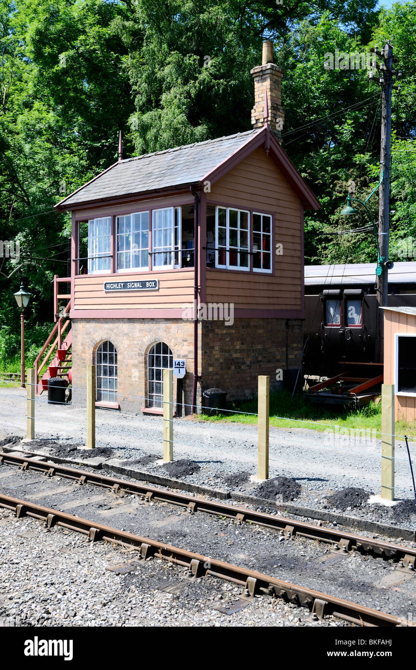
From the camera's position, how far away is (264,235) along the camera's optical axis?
1702 cm

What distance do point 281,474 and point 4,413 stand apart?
987 centimetres

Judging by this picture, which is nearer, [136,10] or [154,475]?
[154,475]

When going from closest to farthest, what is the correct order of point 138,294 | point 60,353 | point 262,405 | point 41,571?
point 41,571
point 262,405
point 138,294
point 60,353

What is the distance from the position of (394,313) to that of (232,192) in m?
5.50

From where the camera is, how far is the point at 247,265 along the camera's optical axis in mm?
16344

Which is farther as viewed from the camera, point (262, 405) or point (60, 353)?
point (60, 353)

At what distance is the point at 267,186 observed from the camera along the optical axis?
16938mm

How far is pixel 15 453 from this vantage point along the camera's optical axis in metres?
11.3

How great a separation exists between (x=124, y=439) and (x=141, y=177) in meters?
8.28

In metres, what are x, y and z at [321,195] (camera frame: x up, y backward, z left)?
(7.13, -30.58, -5.81)

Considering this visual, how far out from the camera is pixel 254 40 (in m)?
28.0

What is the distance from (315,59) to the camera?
102 ft

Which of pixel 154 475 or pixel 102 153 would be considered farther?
pixel 102 153

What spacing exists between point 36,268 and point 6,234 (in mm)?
4725

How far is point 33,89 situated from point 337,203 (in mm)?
17216

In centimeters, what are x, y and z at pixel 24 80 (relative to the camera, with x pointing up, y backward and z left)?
(1516, -3556, 1092)

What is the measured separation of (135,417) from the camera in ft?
51.2

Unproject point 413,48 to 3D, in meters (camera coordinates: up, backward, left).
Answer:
(14.47, -30.16, -10.41)

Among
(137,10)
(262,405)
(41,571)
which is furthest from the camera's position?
(137,10)

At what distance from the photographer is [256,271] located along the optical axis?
652 inches

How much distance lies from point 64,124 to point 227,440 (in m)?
24.3

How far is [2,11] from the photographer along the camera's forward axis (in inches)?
1436
